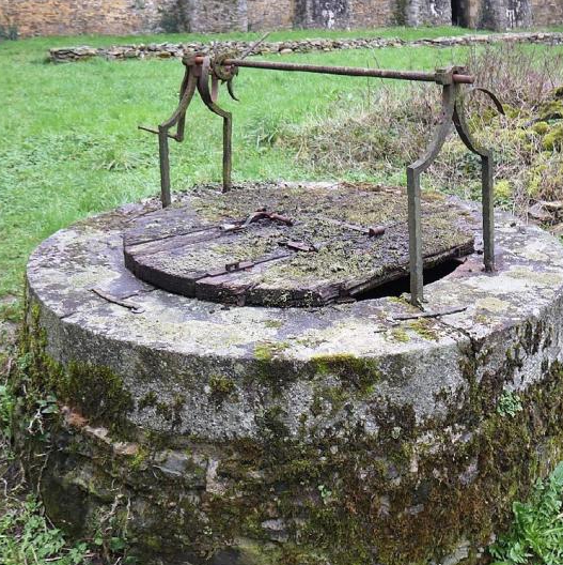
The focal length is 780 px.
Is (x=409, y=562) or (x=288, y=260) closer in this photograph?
(x=409, y=562)

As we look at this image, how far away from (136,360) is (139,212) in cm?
172

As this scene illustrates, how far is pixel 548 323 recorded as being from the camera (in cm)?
278

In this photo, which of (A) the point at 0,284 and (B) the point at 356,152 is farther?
(B) the point at 356,152

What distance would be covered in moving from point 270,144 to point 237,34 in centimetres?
1147

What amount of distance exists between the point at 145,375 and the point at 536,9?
28.4 meters

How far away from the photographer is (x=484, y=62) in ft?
27.5

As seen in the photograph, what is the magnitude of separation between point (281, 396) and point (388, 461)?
1.33ft

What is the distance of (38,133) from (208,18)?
11.3 metres

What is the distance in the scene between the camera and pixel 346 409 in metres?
2.41

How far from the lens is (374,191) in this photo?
4.16 metres

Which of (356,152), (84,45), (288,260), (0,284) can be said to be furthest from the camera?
(84,45)

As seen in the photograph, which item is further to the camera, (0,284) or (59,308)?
(0,284)

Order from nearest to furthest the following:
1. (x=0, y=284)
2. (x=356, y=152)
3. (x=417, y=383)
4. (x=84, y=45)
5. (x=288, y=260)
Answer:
(x=417, y=383)
(x=288, y=260)
(x=0, y=284)
(x=356, y=152)
(x=84, y=45)

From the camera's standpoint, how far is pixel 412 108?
25.2 ft

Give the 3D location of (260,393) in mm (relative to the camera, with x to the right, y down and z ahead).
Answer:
(-66, 341, 2405)

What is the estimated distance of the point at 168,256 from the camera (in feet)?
10.1

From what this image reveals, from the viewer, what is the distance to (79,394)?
2696mm

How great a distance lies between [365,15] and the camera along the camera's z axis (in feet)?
73.4

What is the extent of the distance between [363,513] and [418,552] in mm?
249

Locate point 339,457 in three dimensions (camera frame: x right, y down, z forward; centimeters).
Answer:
(18, 54, 243)

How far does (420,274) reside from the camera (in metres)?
2.72

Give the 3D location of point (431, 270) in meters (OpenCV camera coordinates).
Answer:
(0.64, -0.05, 3.34)
